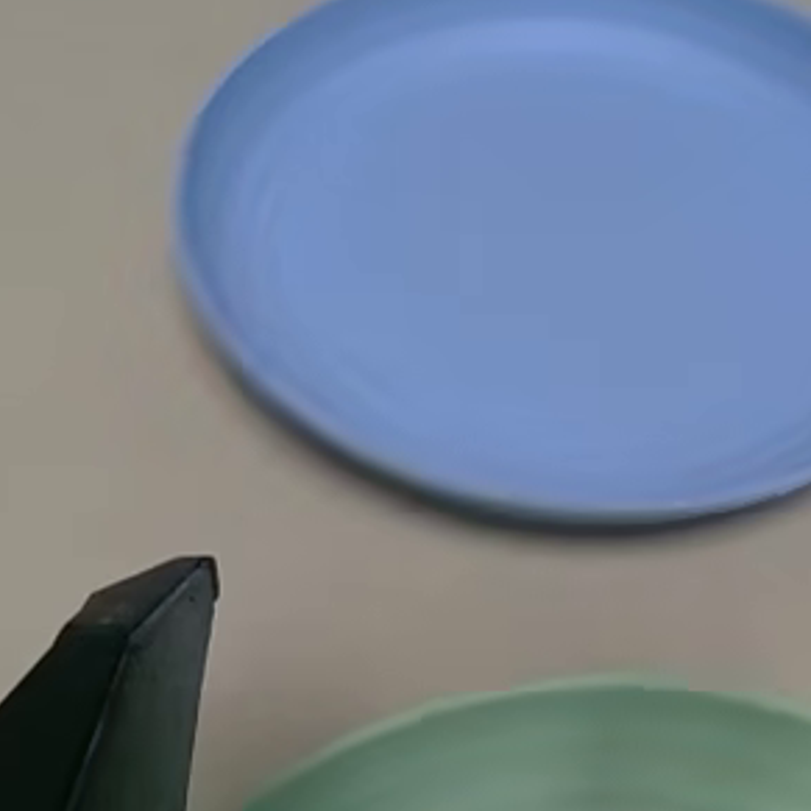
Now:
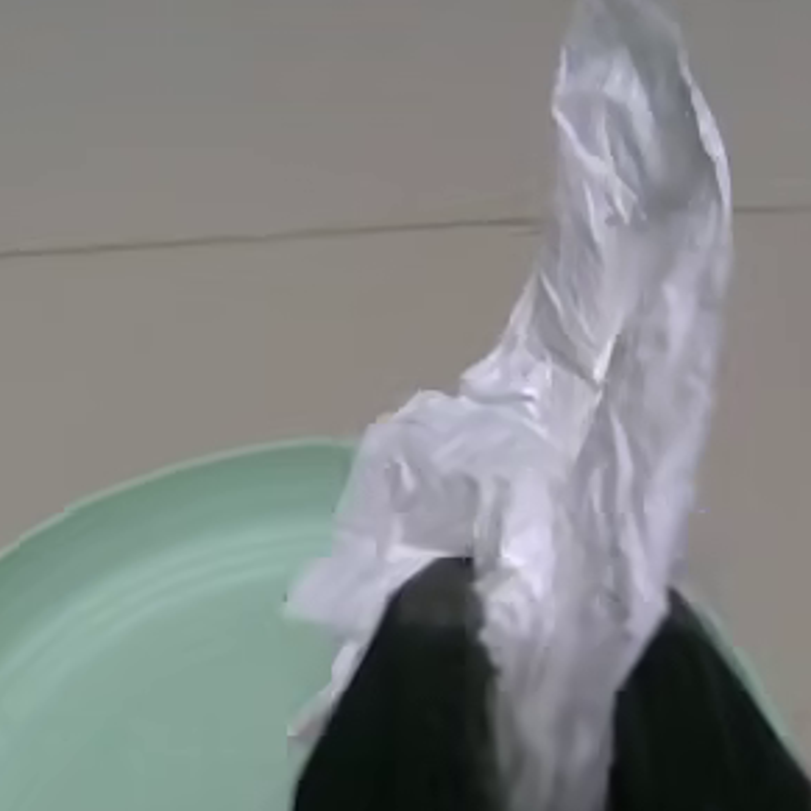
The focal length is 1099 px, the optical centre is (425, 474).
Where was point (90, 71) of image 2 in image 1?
out of view
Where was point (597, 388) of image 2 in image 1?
out of view
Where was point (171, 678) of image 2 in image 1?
[415, 107]
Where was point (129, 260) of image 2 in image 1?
out of view
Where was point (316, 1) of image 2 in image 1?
out of view
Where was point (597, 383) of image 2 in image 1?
out of view
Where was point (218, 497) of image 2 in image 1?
out of view
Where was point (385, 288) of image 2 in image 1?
out of view
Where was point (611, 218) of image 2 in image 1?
out of view
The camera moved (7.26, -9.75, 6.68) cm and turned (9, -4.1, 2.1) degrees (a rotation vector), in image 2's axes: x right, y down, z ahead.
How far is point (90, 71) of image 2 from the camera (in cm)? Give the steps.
Same point in image 1: out of view, so can't triangulate
Estimated depth: about 49.0 cm
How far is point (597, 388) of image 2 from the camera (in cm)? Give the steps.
Same point in image 1: out of view, so can't triangulate
Estimated depth: about 11.8 cm
